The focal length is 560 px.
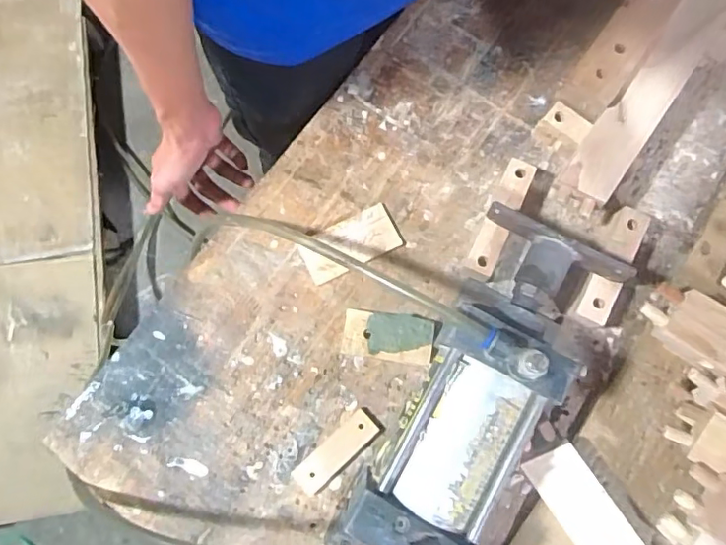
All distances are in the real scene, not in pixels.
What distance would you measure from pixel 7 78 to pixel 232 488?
1206 millimetres

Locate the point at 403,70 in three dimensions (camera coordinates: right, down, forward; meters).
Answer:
(0.041, -0.204, 0.561)

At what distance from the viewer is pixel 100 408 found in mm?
505

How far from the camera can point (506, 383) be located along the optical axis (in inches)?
16.06

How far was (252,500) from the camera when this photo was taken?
19.21 inches

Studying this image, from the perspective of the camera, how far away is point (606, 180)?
1.549 feet

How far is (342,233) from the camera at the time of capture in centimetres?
52.5

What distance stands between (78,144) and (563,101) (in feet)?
3.577

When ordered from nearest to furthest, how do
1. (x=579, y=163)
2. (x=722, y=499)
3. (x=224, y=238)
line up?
(x=722, y=499), (x=579, y=163), (x=224, y=238)

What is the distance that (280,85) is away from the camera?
1.735 ft

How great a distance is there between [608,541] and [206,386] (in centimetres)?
36.1

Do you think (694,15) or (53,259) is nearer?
(694,15)

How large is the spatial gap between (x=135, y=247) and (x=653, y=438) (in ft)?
3.688

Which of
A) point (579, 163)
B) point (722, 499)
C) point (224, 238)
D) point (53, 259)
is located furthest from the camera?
point (53, 259)

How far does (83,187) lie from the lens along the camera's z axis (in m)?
1.208

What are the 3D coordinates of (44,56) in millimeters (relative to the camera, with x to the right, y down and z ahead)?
(-731, -496, 1265)

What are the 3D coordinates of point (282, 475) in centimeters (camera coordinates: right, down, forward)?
(-7.1, 17.9, 49.2)

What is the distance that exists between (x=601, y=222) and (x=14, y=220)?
1.179m

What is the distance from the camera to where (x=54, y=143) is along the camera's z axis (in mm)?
1220

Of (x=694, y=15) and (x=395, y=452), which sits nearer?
(x=395, y=452)

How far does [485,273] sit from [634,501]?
0.233m

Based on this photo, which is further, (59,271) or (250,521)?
(59,271)

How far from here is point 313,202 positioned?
53.6 centimetres
